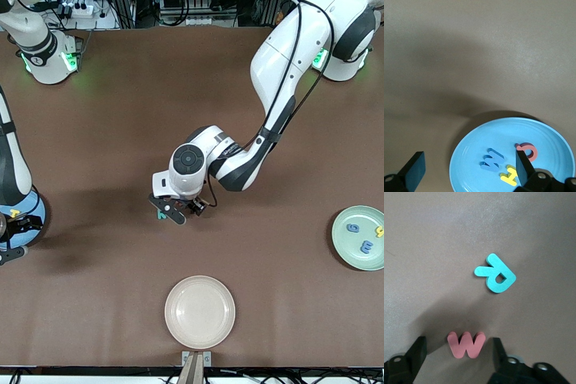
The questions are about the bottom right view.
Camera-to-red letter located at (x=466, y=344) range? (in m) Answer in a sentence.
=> The camera is 0.14 meters from the red letter located at (x=466, y=344).
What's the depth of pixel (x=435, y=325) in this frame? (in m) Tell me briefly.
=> Approximately 0.15 meters.
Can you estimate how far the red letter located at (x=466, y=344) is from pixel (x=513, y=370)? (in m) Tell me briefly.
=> Straight line: 0.06 meters.
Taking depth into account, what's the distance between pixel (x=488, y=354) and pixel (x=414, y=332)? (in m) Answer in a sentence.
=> The distance is about 0.08 meters.
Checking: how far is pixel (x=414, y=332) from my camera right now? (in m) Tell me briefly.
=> Estimated at 0.14 meters.
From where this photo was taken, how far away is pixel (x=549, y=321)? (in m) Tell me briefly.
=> Estimated at 0.16 meters.
